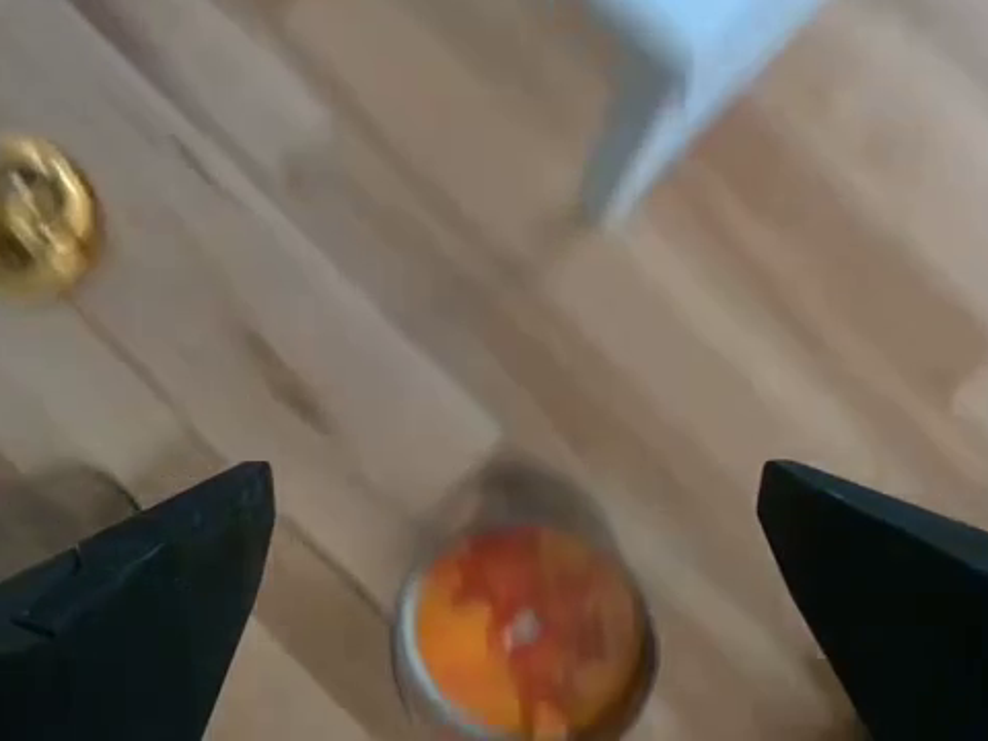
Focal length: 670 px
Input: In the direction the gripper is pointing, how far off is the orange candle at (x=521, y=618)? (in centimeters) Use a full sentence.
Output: Projected onto the approach axis, the distance from the fingertips to the orange candle at (x=521, y=618) comes to 6.9 cm.
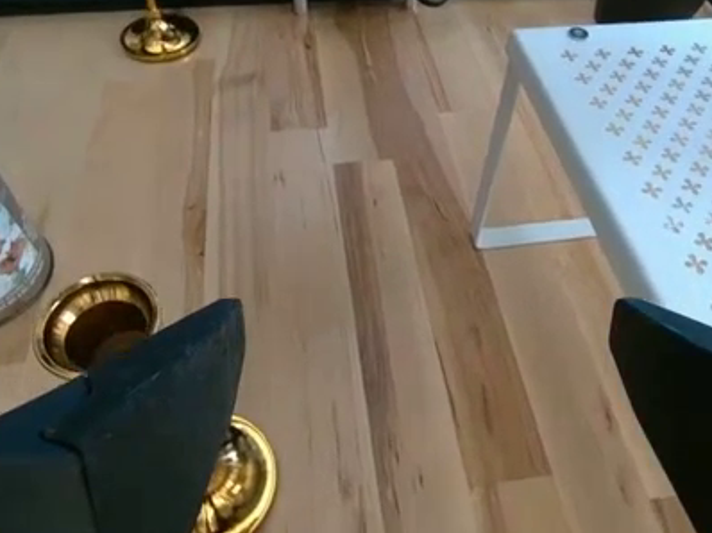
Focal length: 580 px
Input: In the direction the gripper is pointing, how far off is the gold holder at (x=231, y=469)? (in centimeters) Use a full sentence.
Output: Projected onto the approach axis, the distance from the fingertips to the gold holder at (x=231, y=469) comes to 12.1 cm.
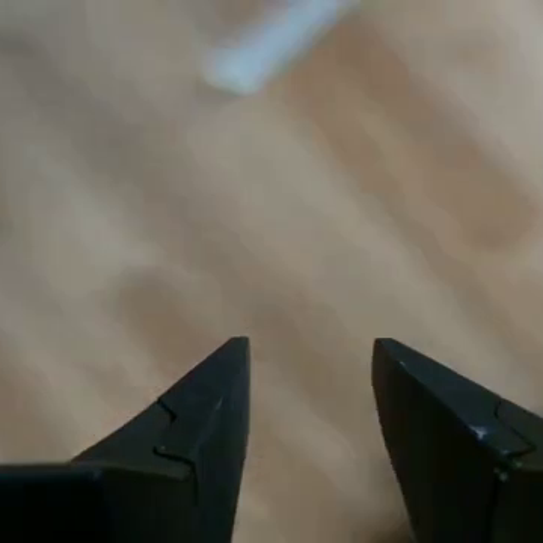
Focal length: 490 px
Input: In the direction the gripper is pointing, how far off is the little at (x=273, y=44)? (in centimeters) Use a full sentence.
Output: Projected onto the approach axis, the distance from the fingertips to the little at (x=273, y=44) comes to 16.1 cm.
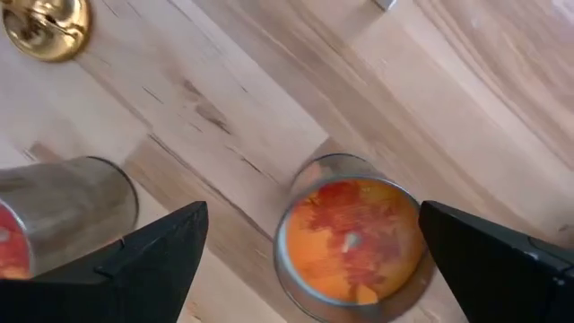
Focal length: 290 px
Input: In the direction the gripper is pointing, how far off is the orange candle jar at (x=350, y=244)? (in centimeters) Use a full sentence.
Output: Projected onto the approach axis, the distance from the fingertips to the orange candle jar at (x=350, y=244) comes to 3.0 cm.
